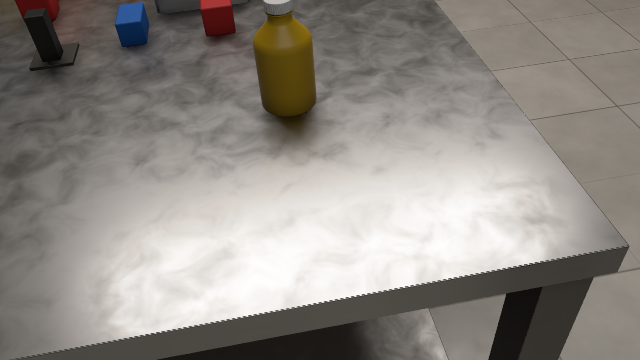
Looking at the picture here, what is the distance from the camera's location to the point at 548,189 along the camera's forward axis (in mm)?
729

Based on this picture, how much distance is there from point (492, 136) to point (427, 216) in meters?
0.196

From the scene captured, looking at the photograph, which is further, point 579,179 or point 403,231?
point 579,179

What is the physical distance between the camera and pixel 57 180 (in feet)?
2.628

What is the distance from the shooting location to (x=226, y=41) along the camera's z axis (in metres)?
1.084

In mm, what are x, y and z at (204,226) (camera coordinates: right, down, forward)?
(-149, 60, 716)

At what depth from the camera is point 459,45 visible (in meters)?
1.020

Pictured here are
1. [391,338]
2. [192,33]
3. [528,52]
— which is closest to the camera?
[192,33]

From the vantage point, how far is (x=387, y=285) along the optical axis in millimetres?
630

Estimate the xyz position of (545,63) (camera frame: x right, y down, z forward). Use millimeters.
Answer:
(1069, -552, 2633)

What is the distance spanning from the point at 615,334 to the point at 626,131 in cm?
99.4

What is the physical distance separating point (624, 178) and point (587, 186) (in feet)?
0.487

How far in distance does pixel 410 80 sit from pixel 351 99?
0.113 metres

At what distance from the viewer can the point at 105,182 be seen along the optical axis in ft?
2.597

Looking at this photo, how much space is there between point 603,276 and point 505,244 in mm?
1251

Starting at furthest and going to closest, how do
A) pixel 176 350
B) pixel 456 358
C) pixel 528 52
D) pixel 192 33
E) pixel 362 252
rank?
pixel 528 52, pixel 456 358, pixel 192 33, pixel 362 252, pixel 176 350

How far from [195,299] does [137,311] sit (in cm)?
6.5

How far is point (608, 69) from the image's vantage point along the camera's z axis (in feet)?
8.410

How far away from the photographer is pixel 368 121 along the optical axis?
2.832 feet

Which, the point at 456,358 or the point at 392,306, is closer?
the point at 392,306

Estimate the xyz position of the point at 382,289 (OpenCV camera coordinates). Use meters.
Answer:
(0.070, 0.123, 0.626)

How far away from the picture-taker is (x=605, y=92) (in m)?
2.430
